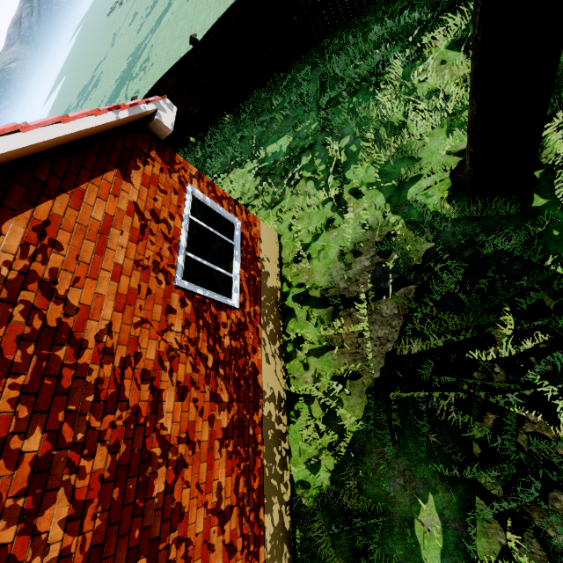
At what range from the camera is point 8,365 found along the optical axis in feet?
8.20

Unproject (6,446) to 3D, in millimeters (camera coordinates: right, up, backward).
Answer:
(-2300, -1380, -2355)

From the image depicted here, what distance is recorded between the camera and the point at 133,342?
3.48 m

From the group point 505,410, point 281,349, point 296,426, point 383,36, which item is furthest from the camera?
point 383,36

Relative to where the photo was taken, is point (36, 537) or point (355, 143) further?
point (355, 143)

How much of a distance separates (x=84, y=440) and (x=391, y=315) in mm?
4692

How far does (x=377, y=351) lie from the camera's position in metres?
5.05

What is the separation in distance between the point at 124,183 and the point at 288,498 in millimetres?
5846

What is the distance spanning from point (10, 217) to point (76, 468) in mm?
2533

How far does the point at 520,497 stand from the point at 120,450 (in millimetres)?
4818

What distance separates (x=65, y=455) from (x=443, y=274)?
5500 millimetres

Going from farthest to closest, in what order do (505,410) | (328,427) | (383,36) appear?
(383,36), (328,427), (505,410)

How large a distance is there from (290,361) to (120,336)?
3.53m

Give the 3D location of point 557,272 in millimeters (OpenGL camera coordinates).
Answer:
(3934, 132, -4016)

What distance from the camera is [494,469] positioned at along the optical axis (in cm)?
371

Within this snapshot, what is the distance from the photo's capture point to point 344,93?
764 cm

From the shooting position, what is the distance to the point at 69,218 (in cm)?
325

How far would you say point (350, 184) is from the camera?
6.65 metres

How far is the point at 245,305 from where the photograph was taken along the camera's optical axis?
18.1 feet

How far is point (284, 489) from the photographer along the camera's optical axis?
16.4ft

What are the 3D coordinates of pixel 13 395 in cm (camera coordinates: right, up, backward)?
(-235, -100, -247)

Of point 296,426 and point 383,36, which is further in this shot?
point 383,36

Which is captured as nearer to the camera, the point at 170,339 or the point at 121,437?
the point at 121,437
